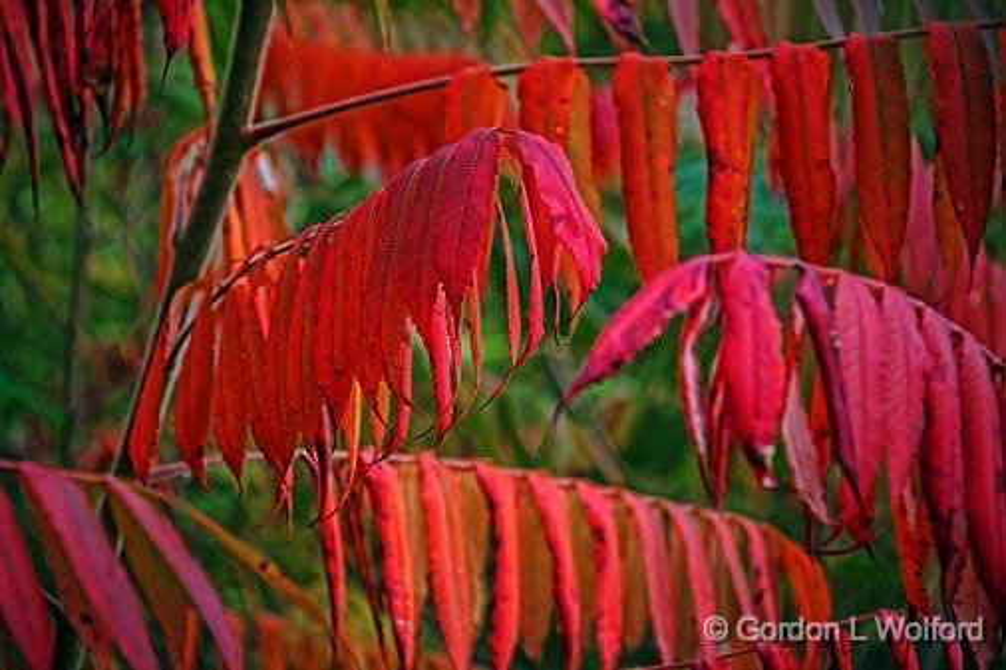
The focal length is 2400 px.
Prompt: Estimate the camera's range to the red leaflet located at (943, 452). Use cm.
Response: 78.9

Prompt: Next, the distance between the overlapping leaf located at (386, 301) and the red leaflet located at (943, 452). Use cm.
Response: 20.0

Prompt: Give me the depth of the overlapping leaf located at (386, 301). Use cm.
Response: 71.4

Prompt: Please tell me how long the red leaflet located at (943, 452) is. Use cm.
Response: 9.4

